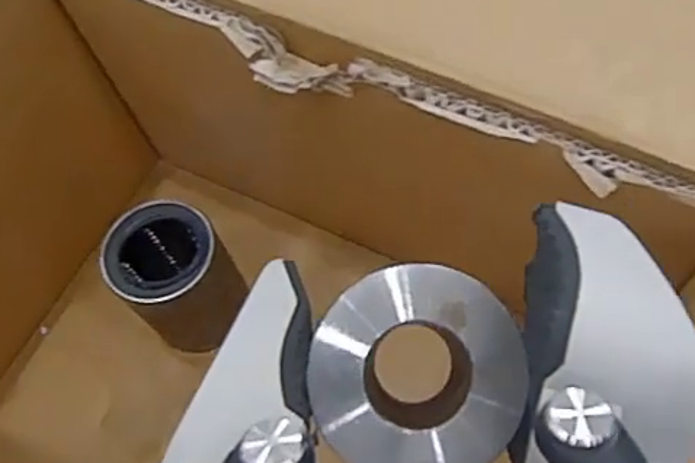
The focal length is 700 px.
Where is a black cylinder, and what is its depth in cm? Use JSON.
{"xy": [185, 287], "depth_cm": 29.6}
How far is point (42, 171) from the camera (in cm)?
32.4
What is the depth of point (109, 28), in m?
0.29
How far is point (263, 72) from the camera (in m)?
0.26
